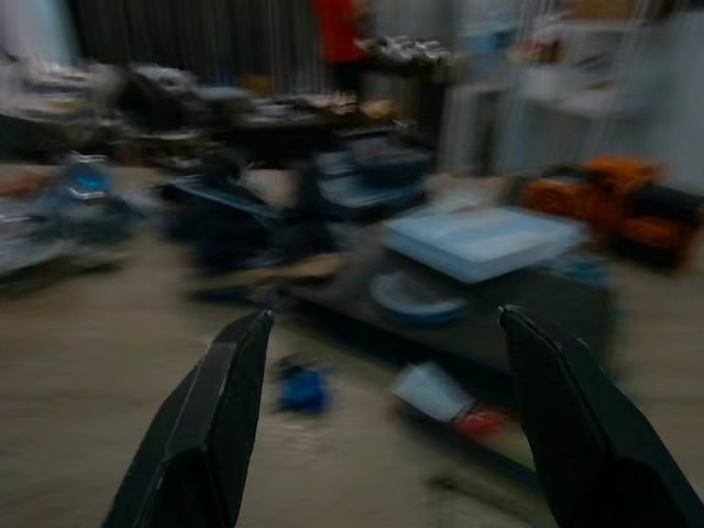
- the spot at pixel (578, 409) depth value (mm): 74
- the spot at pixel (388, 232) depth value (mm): 389
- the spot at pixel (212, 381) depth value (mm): 77
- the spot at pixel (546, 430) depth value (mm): 83
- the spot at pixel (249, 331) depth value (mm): 94
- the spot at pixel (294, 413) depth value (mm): 260
